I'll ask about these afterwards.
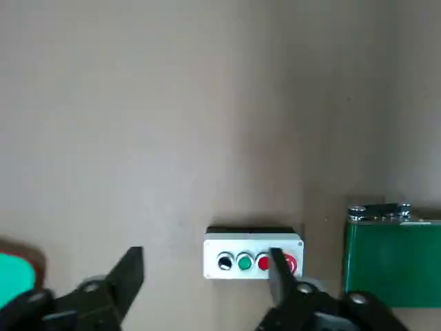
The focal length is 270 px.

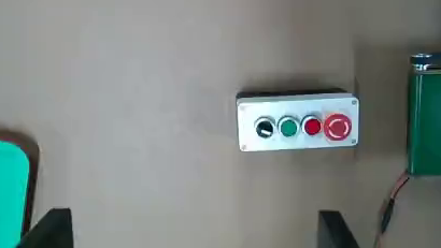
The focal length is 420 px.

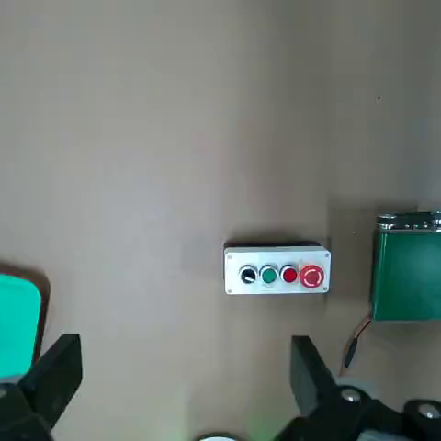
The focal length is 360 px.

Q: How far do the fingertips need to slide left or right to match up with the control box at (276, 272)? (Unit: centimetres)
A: right: 11.3 cm
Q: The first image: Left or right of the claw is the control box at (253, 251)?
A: right
